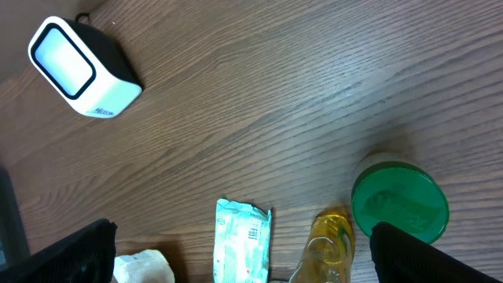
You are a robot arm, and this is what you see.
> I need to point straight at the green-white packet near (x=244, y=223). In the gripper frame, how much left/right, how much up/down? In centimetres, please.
Left 0.8 centimetres, then down 15.3 centimetres.
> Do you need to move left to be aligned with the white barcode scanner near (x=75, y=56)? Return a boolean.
True
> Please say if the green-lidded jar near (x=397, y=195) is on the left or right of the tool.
Right.
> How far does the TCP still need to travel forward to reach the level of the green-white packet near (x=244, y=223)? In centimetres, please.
17.2 centimetres.
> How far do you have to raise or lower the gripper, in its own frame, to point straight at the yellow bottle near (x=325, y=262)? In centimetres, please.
Down 11.1 centimetres.
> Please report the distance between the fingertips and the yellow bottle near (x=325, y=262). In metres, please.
0.150 metres.
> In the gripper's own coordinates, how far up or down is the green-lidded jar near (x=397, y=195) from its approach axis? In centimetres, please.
Down 4.6 centimetres.
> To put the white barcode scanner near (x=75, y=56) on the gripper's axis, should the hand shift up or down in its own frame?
Up.
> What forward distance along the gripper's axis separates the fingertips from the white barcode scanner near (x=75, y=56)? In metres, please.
0.268 metres.
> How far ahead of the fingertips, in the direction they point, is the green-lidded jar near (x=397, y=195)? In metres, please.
0.086 metres.
